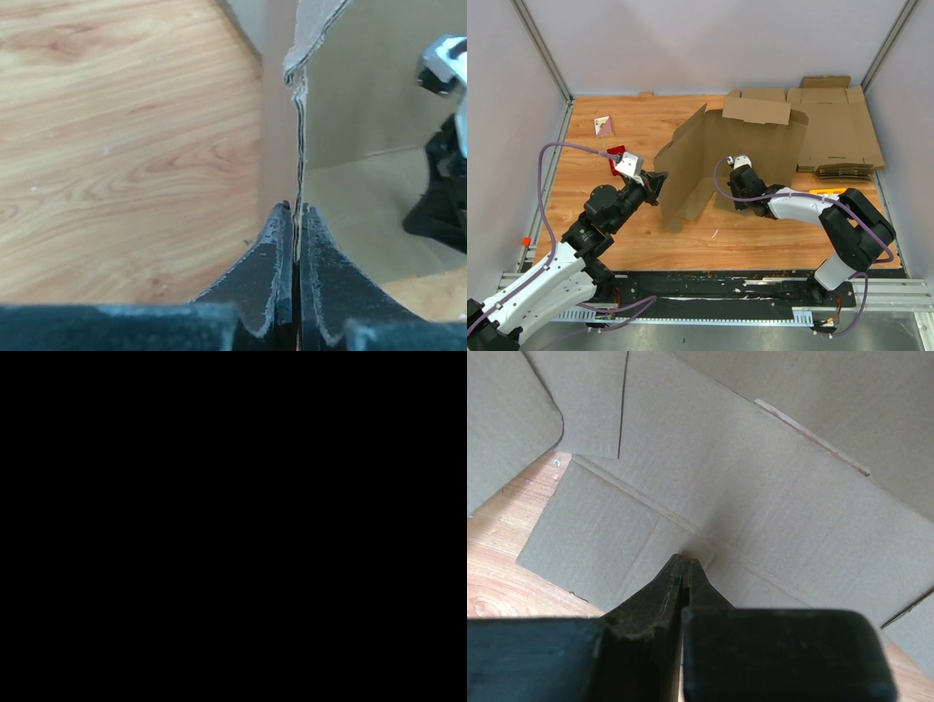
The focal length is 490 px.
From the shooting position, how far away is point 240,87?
1.646 ft

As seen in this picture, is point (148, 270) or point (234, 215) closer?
point (148, 270)

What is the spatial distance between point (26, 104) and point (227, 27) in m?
0.22

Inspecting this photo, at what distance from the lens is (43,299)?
1.201 feet

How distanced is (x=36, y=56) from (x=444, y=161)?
39.1 cm

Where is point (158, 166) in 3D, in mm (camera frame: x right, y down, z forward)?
(-64, -8, 438)

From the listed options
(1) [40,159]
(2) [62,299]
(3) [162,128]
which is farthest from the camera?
(3) [162,128]

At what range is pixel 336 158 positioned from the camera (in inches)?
17.76

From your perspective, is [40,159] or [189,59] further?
[189,59]

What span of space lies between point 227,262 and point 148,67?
223mm

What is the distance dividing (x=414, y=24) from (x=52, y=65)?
339 millimetres

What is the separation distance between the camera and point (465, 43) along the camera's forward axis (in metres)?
0.26

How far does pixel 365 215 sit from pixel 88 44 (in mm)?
325

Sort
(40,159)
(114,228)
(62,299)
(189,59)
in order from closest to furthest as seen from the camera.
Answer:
(62,299), (114,228), (40,159), (189,59)

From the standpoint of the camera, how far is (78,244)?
39.1cm

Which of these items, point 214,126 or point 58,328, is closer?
point 58,328

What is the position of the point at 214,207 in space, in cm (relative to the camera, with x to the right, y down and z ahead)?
(-1.4, 2.7, 42.1)

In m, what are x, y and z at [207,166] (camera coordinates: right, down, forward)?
(-0.022, -0.009, 0.443)

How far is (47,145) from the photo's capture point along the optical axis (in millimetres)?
438

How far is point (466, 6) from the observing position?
14.05 inches

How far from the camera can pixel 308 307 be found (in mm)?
76

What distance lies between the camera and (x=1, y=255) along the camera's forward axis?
0.38m

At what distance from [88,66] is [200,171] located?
0.530 ft
